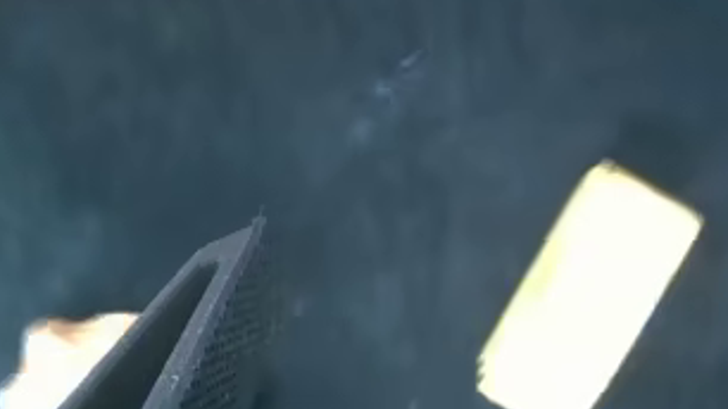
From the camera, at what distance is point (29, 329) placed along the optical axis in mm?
242

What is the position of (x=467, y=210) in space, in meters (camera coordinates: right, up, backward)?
(0.029, -0.002, -0.216)

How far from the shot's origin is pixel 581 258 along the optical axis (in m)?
0.182

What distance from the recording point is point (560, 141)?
20.9 centimetres

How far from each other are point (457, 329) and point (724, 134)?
0.092m

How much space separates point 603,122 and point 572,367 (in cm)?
6.7

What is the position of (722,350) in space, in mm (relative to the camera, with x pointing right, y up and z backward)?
(103, -42, -207)

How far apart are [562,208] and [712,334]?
5.7 cm

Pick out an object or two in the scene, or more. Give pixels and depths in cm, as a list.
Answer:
- small yellow block (591, 298): 18.3 cm

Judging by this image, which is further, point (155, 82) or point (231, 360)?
point (155, 82)

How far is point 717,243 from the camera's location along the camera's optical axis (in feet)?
0.671

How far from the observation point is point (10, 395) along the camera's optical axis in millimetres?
220

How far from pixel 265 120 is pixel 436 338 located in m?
0.077

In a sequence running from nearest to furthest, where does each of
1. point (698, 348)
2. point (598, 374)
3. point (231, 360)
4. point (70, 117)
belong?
point (231, 360), point (598, 374), point (698, 348), point (70, 117)

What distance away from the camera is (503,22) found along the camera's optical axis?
207mm

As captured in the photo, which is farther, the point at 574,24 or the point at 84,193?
the point at 84,193

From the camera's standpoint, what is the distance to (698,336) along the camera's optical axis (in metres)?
0.208

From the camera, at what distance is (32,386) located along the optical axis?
21.6 cm
